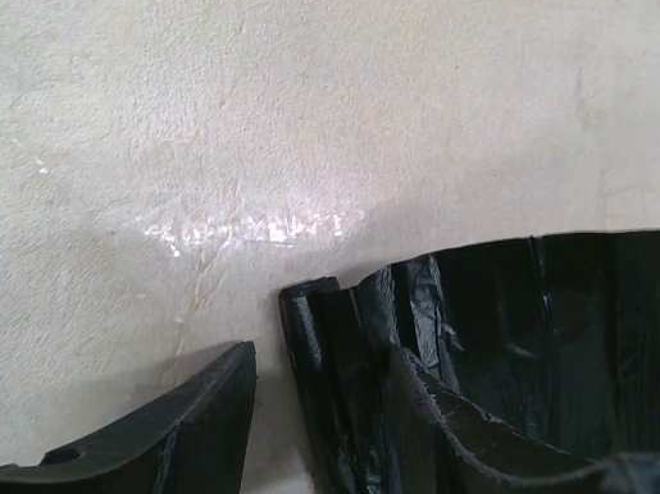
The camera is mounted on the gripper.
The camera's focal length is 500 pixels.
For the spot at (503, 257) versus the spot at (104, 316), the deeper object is the spot at (503, 257).
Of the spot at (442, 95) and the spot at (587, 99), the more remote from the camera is the spot at (587, 99).
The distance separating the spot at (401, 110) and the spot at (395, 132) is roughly 0.008 m.
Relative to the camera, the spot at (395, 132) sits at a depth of 0.170 m.
